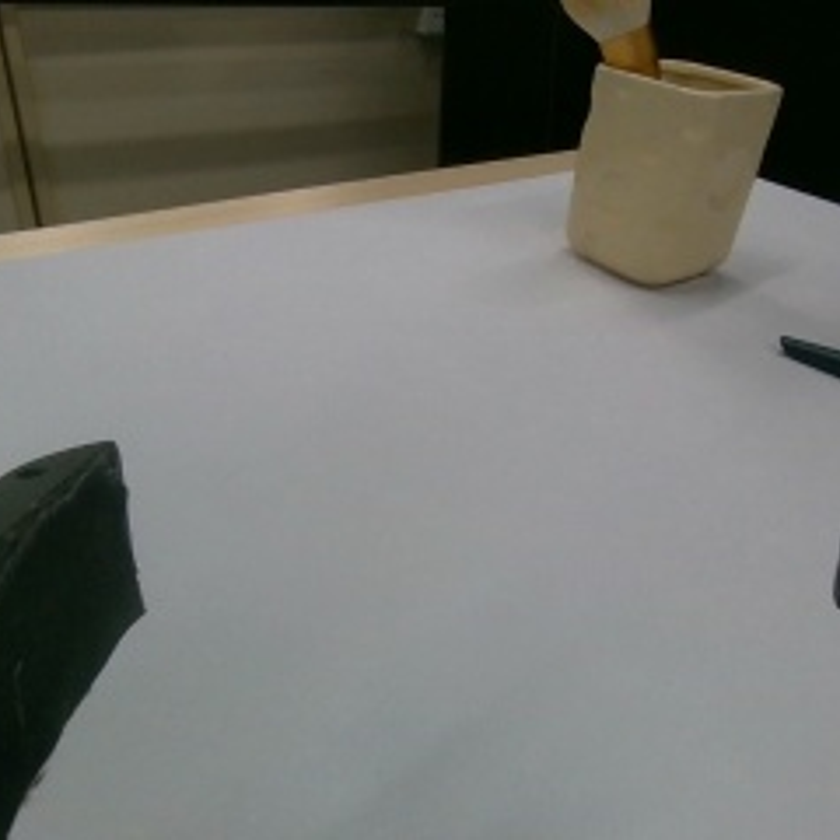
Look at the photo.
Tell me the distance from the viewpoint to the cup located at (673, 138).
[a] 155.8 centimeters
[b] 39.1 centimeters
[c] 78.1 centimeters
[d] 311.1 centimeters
[b] 39.1 centimeters

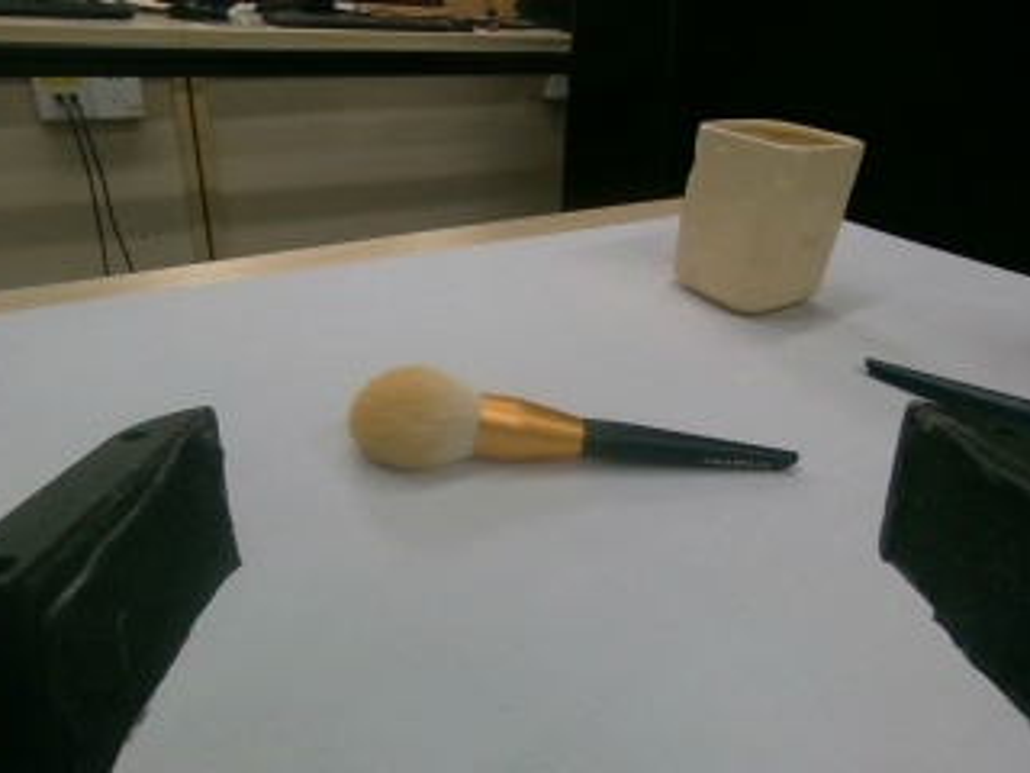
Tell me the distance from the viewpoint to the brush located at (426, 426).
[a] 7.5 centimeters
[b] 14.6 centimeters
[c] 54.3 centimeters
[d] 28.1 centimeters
[d] 28.1 centimeters

